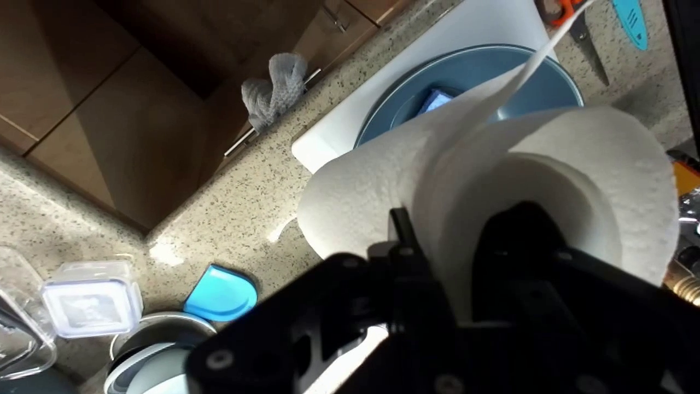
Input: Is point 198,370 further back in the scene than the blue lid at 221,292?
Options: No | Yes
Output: No
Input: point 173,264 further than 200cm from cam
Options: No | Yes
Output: No
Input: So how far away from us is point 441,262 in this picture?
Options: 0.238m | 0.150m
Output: 0.150m
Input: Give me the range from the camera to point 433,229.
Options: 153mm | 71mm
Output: 153mm
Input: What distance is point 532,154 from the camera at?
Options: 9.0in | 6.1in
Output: 6.1in
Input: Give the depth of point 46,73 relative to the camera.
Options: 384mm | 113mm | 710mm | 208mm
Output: 710mm
